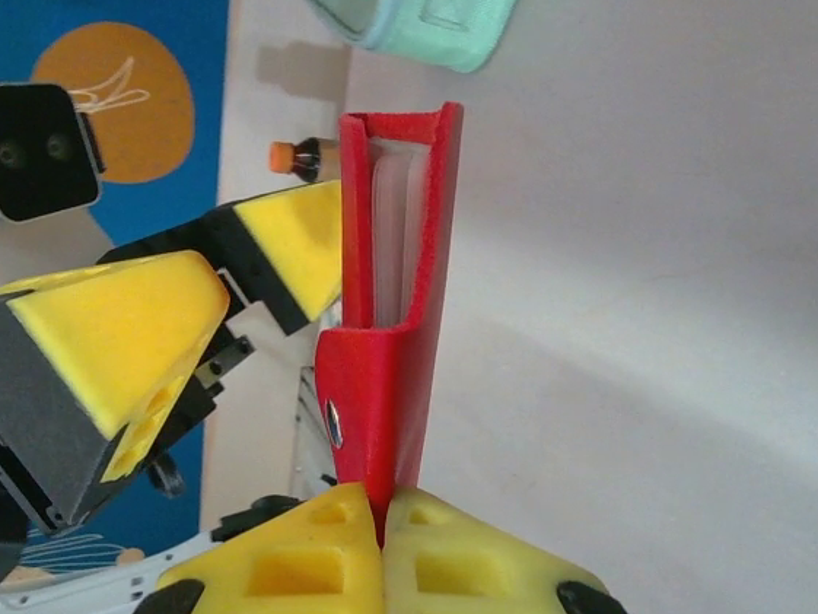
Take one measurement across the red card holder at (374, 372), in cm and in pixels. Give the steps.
True span ≈ 5.8 cm
Edges: (364, 481), (402, 114)
Span in the image = sqrt((402 - 364)^2 + (481 - 114)^2) = 369 px
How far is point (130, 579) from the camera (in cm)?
42.4
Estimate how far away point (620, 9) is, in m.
0.288
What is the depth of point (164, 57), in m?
0.601
